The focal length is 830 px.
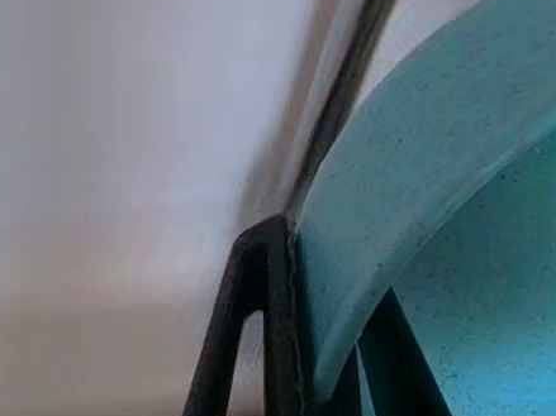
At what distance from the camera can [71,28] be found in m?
0.41

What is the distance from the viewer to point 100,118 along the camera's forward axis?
0.46 metres

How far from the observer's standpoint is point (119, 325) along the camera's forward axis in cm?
54.0

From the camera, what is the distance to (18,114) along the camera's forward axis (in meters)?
0.43

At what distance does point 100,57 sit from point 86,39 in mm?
14

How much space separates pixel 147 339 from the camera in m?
0.54

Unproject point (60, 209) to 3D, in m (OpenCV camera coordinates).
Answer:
(-0.131, 0.001, 0.489)

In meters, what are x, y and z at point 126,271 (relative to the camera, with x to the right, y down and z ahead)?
(-0.102, 0.043, 0.545)

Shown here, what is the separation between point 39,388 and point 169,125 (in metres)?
0.18

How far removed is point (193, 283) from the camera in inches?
22.10

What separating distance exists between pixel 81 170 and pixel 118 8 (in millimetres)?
104

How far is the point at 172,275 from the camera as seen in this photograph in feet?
1.84

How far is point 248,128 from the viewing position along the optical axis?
20.35 inches

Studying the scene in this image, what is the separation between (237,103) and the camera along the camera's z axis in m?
0.50

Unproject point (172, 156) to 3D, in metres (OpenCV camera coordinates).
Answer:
(-0.065, -0.031, 0.509)
